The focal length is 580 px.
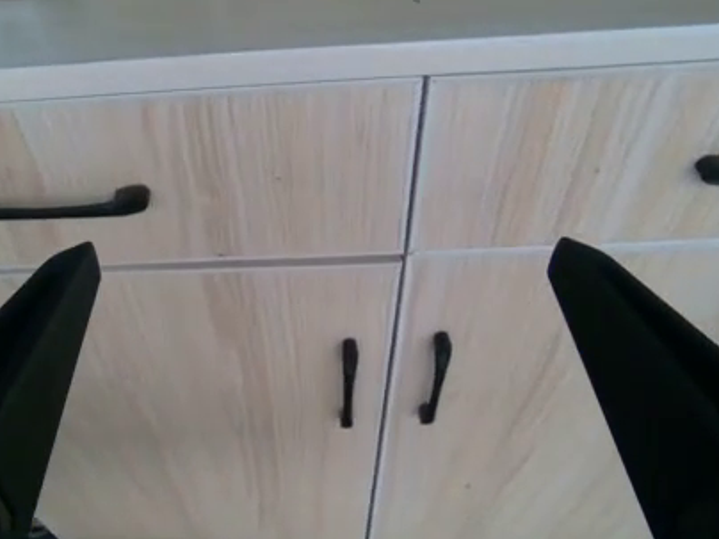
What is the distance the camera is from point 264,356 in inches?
20.02

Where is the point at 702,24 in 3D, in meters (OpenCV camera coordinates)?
(0.173, -0.126, 0.323)

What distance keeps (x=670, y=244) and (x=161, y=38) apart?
39.2 centimetres

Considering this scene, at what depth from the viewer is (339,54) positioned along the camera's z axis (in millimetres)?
300

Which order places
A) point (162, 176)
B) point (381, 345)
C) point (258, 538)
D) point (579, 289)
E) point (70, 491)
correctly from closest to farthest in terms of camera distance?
point (579, 289) < point (162, 176) < point (381, 345) < point (70, 491) < point (258, 538)

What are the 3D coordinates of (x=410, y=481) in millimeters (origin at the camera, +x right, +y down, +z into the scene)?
(57, 250, 692)

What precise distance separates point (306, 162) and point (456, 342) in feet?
0.798

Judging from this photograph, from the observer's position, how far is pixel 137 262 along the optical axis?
1.328 ft

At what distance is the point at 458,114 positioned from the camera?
0.339 meters

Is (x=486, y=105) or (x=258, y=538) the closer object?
(x=486, y=105)

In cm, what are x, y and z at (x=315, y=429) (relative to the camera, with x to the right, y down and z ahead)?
(-4.6, 16.4, 59.2)

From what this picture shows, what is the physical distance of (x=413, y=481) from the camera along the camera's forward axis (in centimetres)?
69.3

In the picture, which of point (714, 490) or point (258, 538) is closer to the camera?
point (714, 490)

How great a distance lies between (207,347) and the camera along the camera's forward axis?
1.613 ft

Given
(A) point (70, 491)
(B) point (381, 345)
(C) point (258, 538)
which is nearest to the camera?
(B) point (381, 345)

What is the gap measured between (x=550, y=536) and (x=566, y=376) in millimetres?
416

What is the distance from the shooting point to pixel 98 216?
341mm

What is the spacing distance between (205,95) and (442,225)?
0.185 meters

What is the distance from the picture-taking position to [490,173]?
0.378 m

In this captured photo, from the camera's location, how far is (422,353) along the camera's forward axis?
52.6 cm

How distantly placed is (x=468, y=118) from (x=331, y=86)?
8.3 centimetres

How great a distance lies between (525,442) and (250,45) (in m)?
0.525

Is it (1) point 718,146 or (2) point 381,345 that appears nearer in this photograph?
(1) point 718,146
